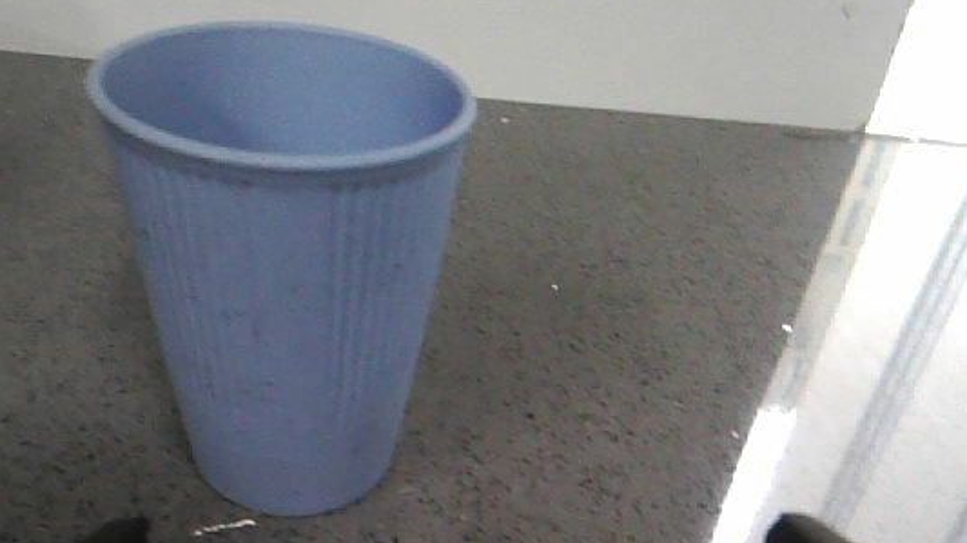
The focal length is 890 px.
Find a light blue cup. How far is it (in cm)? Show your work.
Location: (303, 131)
Edges: (260, 22), (388, 469)
Apparent span = √((388 − 260)² + (469 − 22)²) = 465 px
Physical span ≈ 12.0 cm
Depth = focal length × physical span / apparent span = 890 × 12.0 / 465 = 23.0 cm
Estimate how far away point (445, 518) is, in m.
0.240
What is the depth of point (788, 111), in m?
0.503
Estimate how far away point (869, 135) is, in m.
0.507
